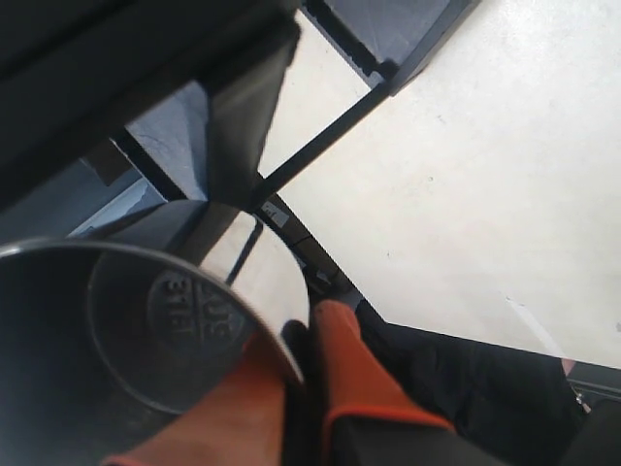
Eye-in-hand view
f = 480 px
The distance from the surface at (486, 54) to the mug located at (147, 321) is 232 millimetres.
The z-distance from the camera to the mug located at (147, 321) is 136 millimetres.
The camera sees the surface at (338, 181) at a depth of 525 millimetres.
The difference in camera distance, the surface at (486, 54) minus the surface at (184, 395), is 134 millimetres.
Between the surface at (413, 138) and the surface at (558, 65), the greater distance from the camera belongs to the surface at (413, 138).
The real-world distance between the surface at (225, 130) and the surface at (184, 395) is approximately 78 millimetres.
